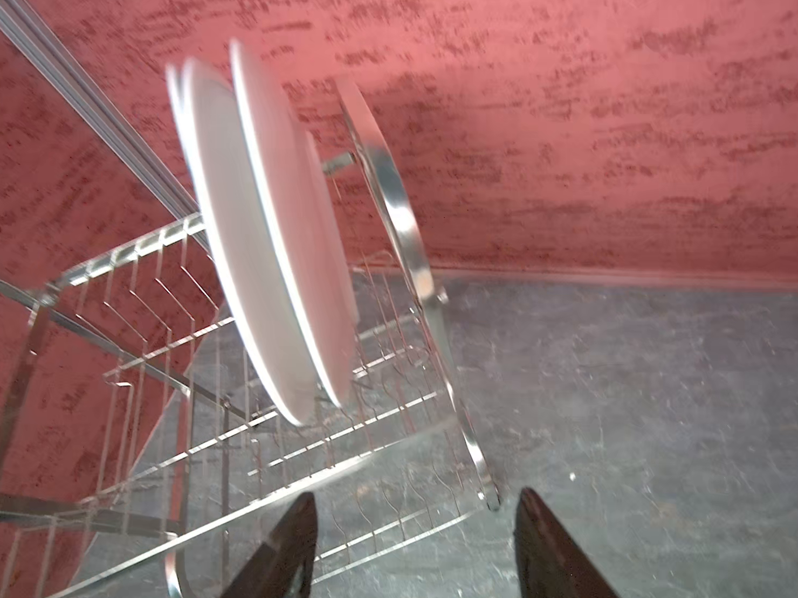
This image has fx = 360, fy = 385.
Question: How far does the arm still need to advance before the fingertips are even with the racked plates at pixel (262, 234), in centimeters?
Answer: About 8.1 cm

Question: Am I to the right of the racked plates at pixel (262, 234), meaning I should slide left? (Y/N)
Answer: Y

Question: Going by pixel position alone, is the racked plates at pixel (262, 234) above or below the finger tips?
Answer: Above

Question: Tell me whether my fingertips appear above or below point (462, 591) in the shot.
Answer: Above

